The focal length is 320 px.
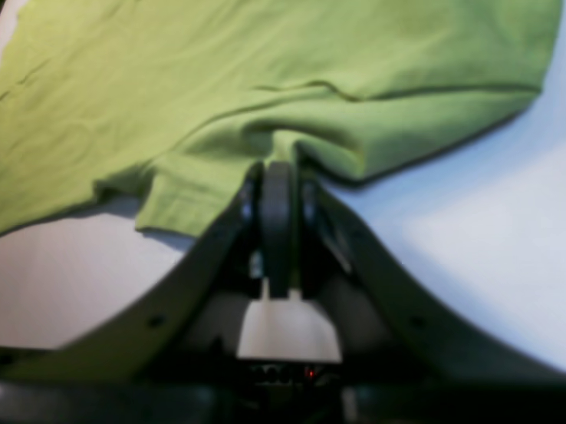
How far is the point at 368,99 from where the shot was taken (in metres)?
0.119

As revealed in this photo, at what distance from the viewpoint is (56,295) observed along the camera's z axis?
22.8 centimetres

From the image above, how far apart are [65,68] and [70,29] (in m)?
0.057

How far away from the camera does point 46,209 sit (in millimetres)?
264

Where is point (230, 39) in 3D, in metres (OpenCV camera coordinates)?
(-0.031, -0.103, 0.193)

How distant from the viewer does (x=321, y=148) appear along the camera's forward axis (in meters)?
0.121

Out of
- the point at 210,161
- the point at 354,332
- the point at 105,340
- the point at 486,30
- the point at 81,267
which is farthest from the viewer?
the point at 81,267

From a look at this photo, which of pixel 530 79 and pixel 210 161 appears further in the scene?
pixel 210 161

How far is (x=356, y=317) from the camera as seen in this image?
7.1 centimetres

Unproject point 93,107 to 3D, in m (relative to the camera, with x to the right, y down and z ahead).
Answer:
(-0.155, -0.086, 0.267)

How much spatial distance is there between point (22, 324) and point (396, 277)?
28.9 cm

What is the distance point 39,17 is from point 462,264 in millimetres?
551

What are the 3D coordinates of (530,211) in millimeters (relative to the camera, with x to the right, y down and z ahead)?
(77, 0, 98)

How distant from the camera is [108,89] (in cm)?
26.1

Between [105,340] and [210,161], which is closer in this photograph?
[105,340]

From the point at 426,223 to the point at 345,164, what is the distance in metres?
0.036

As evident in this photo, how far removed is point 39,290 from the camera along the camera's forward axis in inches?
9.55

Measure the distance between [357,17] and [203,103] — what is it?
97 millimetres

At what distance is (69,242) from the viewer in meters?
0.238

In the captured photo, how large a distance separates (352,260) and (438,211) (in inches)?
2.21

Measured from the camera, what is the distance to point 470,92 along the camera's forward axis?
10.4cm

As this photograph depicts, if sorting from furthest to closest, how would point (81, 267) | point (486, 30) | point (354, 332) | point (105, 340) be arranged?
point (81, 267) > point (486, 30) > point (354, 332) > point (105, 340)
